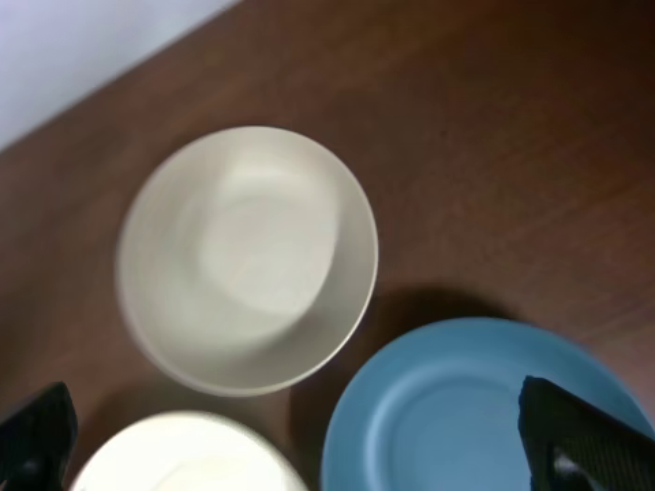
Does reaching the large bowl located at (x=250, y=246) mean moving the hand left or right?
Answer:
left
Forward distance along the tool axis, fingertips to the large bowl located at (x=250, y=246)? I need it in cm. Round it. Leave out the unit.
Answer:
28
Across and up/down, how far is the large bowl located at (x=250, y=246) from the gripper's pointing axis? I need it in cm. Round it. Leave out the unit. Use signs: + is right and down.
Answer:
(-3, 9)
